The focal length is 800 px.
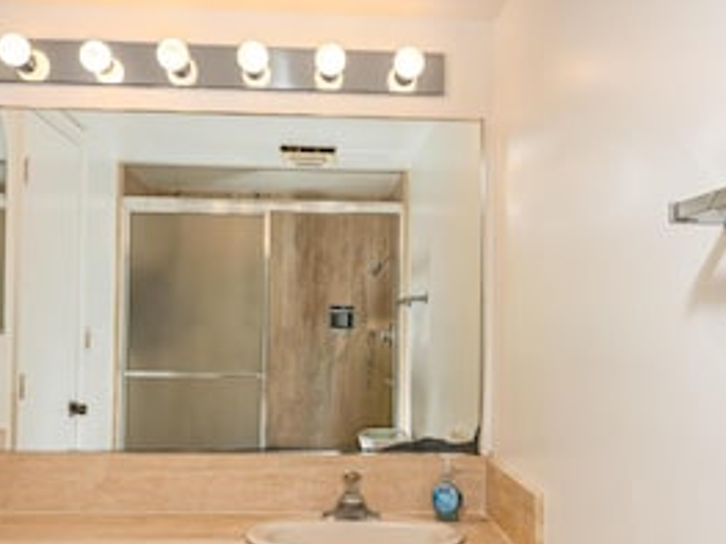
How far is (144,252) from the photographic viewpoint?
88.1 inches

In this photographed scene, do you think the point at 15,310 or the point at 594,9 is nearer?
the point at 594,9

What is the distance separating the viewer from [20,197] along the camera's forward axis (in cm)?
220

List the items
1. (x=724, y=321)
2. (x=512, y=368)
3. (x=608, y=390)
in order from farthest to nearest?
(x=512, y=368) → (x=608, y=390) → (x=724, y=321)

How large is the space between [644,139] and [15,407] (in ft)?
5.61

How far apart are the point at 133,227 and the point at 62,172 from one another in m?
0.25

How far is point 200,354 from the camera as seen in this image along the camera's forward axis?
2219 mm

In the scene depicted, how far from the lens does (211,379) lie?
2.21m

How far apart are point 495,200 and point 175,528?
1233 millimetres

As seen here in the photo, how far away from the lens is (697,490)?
41.8 inches

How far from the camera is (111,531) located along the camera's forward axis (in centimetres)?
193

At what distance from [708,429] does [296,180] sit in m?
1.47

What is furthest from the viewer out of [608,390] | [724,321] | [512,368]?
[512,368]

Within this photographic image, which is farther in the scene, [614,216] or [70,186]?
[70,186]

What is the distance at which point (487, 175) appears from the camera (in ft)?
7.61

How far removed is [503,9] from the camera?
2.26m

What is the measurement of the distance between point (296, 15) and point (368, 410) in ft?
3.65

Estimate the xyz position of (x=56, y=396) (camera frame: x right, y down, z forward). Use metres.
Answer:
(-0.85, 0.35, 2.15)

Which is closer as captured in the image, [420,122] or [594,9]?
[594,9]

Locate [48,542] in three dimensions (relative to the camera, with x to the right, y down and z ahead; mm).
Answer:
(-753, 647, 1804)

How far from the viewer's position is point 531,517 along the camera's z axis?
5.88 feet

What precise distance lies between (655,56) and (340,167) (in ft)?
3.79

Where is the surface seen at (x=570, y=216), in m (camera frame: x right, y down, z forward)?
(0.40, -0.10, 1.64)
